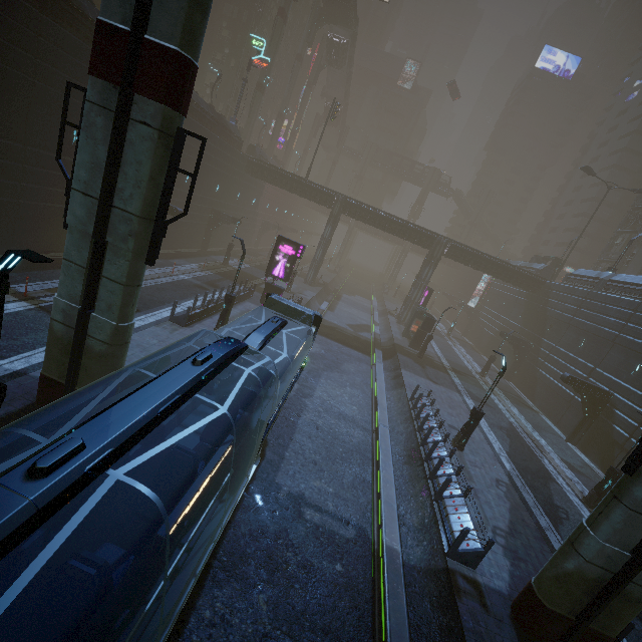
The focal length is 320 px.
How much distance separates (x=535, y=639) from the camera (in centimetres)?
898

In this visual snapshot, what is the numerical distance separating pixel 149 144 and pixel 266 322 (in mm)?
5617

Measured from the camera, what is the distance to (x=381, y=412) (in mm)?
18594

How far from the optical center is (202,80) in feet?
156

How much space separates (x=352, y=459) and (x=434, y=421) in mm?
5614

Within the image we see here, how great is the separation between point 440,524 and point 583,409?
2017 centimetres

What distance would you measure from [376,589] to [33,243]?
2470 cm

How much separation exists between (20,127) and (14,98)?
1271 millimetres

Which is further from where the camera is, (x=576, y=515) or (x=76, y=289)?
(x=576, y=515)

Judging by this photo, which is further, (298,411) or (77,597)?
(298,411)

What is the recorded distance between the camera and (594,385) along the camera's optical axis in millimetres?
23656

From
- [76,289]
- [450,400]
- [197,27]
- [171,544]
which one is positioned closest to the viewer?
[171,544]

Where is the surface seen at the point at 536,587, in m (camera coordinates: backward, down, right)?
(-9.00, 7.47, 6.03)

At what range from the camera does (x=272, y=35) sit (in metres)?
42.8

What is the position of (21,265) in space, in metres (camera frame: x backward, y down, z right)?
(-17.44, -3.02, -16.27)

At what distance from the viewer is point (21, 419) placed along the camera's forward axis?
910cm

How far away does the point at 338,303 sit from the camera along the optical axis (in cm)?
4519

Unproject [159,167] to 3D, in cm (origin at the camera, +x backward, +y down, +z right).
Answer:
(-759, -364, -381)

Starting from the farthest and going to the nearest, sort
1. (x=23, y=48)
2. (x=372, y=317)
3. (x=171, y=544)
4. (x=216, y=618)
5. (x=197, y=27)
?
(x=372, y=317) > (x=23, y=48) > (x=216, y=618) > (x=197, y=27) > (x=171, y=544)

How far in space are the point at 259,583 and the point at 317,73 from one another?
7596cm

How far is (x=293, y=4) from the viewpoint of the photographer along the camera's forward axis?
57.8 m

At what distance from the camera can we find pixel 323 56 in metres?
60.1

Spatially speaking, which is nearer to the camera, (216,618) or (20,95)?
(216,618)
